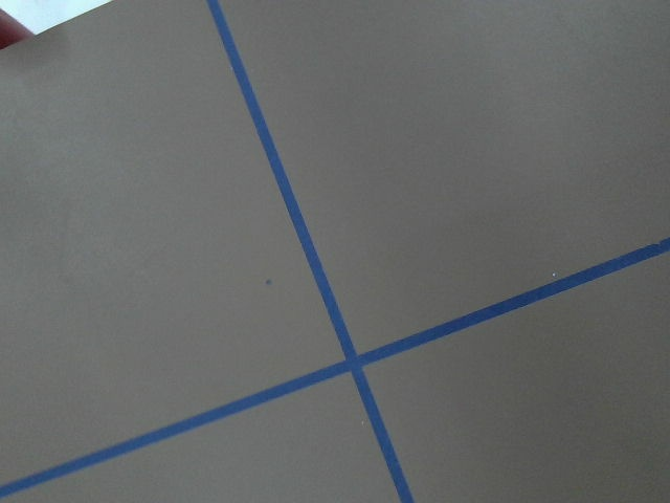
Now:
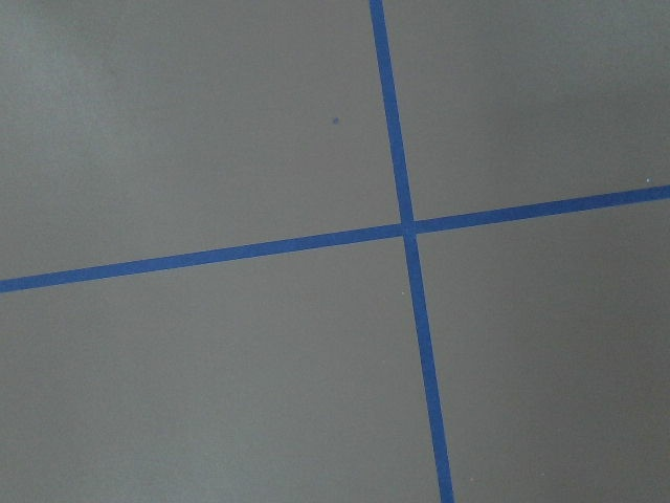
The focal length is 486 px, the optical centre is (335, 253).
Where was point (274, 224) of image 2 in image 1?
[234, 385]
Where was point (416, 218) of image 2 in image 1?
[358, 352]
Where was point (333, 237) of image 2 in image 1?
[289, 385]
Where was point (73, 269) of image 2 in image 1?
[64, 465]
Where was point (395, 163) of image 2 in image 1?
[328, 308]
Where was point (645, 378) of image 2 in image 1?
[601, 455]
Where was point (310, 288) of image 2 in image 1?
[278, 437]
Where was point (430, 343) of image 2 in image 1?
[398, 464]
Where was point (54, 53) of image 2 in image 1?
[16, 275]
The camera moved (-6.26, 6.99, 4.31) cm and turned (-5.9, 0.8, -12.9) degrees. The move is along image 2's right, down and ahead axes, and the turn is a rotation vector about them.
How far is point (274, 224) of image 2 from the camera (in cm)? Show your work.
Same point in image 1: (234, 385)
Lens distortion: small
Without the rotation = (234, 385) rotated by (5.9, -0.8, 12.9) degrees = (208, 307)
Parallax in y = 307 − 224 = 83 px
Pixels from centre = 307 − 253 = 54 px
Depth = (focal length × move down − pixels from centre × move ahead) / parallax = (486 × 6.99 − 54 × 4.31) / 83 = (3397.14 − 232.74) / 83 = 3164.4 / 83 = 38.1 cm
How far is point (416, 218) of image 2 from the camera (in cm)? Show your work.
Same point in image 1: (358, 352)
Lens distortion: small
Without the rotation = (358, 352) rotated by (5.9, -0.8, 12.9) degrees = (334, 303)
Parallax in y = 303 − 218 = 85 px
Pixels from centre = 303 − 253 = 50 px
Depth = (focal length × move down − pixels from centre × move ahead) / parallax = (486 × 6.99 − 50 × 4.31) / 85 = (3397.14 − 215.5) / 85 = 3181.64 / 85 = 37.4 cm
